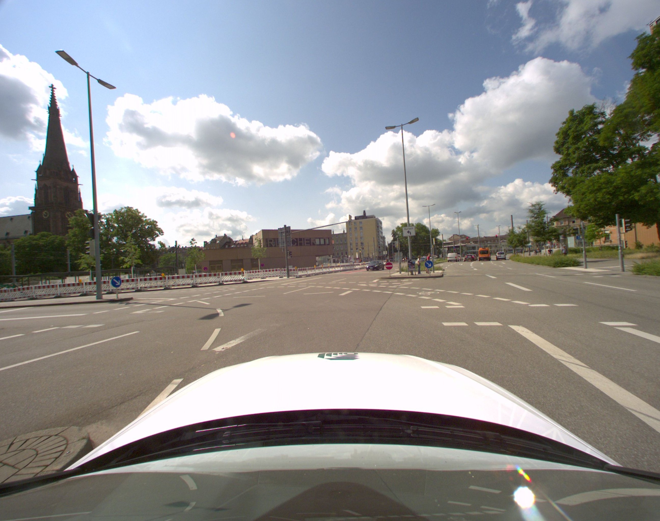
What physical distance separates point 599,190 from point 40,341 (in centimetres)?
3505

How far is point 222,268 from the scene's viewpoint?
3795 cm

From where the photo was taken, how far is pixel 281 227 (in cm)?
2999

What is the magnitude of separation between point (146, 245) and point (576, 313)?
3506 inches

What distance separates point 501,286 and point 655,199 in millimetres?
20416

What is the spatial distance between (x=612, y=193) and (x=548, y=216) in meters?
4.84

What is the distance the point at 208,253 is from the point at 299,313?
34.6m

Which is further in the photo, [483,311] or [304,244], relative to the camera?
[304,244]

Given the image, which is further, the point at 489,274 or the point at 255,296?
the point at 489,274

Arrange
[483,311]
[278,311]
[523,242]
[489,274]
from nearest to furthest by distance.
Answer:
[483,311] < [278,311] < [489,274] < [523,242]

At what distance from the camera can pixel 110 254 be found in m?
66.3

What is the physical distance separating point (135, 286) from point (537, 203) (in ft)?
143

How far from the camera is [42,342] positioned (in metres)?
5.49

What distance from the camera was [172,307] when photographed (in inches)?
375

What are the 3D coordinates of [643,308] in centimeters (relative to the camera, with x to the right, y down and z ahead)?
(770, 121, 616)

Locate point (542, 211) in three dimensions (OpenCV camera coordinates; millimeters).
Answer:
(22354, -5022, 26511)

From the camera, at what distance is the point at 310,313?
7.35 meters

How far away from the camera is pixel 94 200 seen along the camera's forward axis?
43.4 ft

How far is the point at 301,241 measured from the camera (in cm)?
4372

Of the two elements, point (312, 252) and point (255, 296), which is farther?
point (312, 252)

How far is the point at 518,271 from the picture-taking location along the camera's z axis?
20.2 metres

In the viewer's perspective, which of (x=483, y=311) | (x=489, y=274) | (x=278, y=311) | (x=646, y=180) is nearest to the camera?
(x=483, y=311)

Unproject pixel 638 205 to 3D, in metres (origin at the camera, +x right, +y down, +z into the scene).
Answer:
(25.99, -4.55, 21.13)
